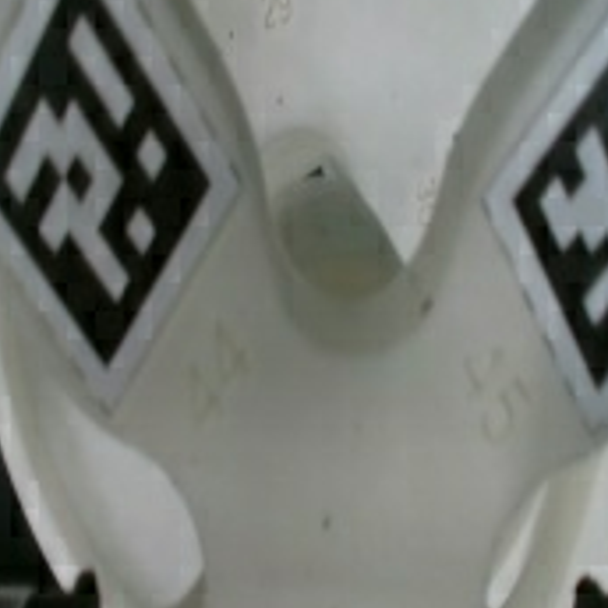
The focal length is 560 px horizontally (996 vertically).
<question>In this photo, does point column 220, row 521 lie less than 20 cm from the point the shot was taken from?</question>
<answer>yes</answer>
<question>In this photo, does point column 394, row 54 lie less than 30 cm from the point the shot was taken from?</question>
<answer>yes</answer>
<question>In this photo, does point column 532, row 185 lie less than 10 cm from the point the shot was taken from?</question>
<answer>yes</answer>
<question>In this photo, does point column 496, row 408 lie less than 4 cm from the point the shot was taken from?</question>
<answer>no</answer>
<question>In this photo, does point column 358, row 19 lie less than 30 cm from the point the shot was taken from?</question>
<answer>yes</answer>
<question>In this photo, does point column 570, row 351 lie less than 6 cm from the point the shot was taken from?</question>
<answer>no</answer>
